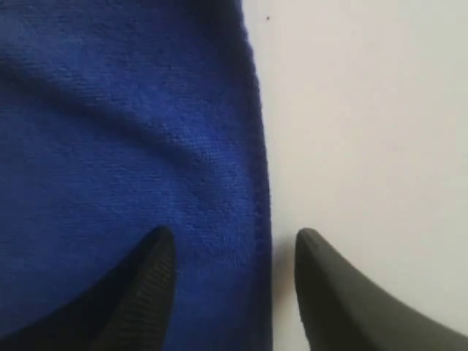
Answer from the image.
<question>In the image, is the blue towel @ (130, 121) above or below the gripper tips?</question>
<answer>Above.</answer>
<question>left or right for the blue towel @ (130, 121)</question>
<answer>Left.</answer>
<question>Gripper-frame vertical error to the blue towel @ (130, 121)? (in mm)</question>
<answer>45 mm up.</answer>
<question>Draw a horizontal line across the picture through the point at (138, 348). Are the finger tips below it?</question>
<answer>No.</answer>
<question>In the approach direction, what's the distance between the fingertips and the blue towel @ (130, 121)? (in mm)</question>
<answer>10 mm.</answer>
